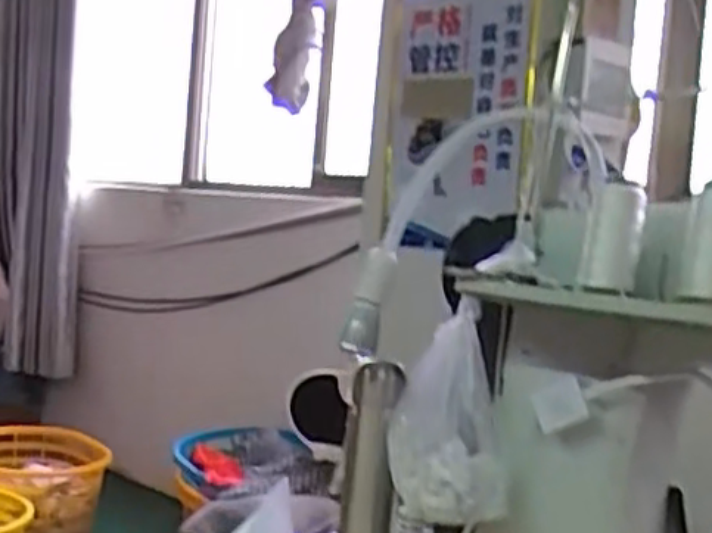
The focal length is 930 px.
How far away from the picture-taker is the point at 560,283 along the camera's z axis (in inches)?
34.03

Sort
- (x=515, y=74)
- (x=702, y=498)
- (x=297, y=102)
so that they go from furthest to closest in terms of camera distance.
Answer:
1. (x=297, y=102)
2. (x=515, y=74)
3. (x=702, y=498)

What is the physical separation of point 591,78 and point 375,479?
4.298 feet

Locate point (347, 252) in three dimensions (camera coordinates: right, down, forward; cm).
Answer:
(-2.8, -4.4, 293.7)

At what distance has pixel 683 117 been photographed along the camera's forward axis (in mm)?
2616

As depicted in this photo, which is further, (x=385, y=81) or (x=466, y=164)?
(x=385, y=81)

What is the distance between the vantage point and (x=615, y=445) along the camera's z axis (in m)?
0.914

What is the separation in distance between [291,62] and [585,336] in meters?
1.869

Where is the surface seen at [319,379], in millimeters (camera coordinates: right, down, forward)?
(-95, 289, 2374)

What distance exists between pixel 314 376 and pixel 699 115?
1.281m

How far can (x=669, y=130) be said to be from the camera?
2.626 meters

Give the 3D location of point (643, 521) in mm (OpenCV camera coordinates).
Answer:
(285, 253, 929)

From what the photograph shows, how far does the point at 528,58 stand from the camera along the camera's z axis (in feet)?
6.679

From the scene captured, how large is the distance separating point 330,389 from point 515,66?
93.2cm

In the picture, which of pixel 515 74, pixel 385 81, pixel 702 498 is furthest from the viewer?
pixel 385 81

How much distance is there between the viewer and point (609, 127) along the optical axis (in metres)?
2.164

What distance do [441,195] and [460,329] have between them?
1333mm

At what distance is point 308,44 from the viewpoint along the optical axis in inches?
108.10

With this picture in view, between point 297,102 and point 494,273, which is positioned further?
point 297,102

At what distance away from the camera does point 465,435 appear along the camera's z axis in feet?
3.021

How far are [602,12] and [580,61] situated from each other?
4.31 inches

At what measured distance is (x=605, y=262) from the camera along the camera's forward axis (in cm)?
85.9

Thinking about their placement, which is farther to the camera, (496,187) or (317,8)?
(317,8)
